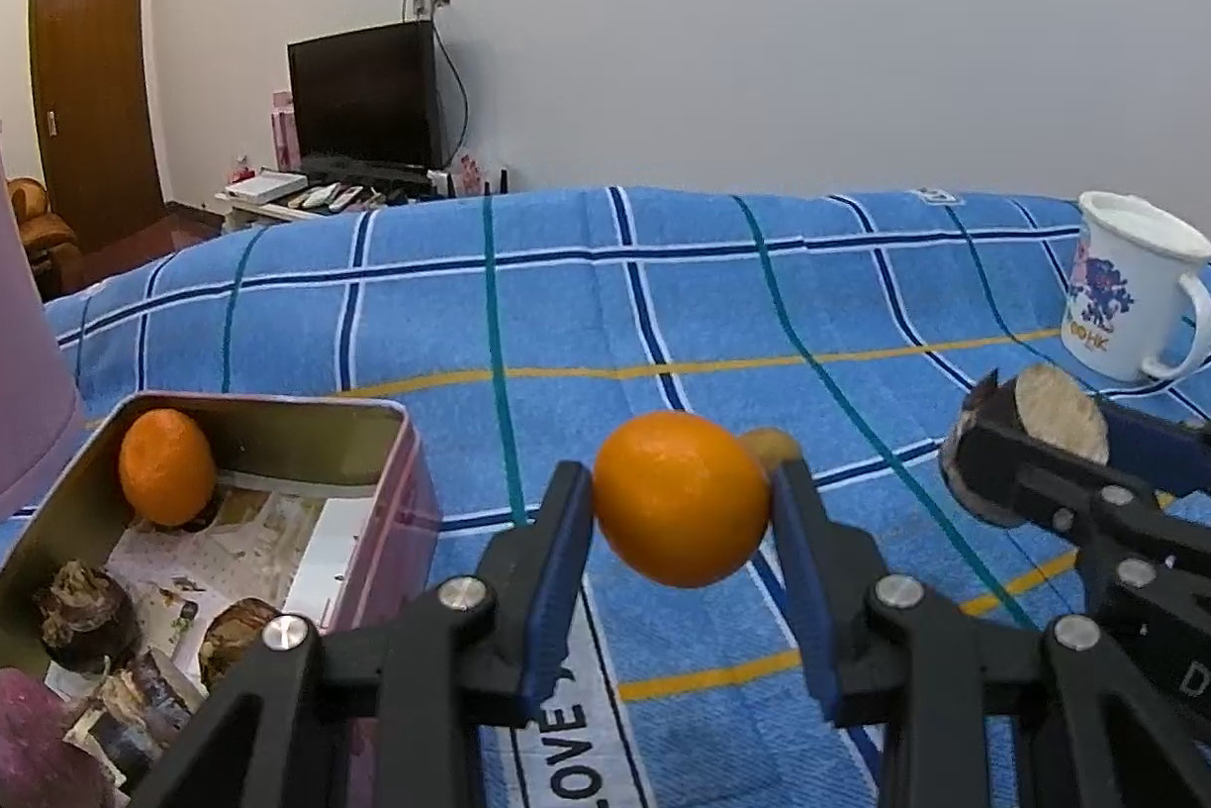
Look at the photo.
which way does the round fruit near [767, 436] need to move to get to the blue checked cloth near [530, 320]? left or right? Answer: Left
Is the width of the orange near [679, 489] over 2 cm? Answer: Yep
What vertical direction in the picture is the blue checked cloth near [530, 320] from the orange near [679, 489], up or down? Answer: Up
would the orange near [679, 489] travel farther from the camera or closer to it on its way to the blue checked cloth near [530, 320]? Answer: Farther
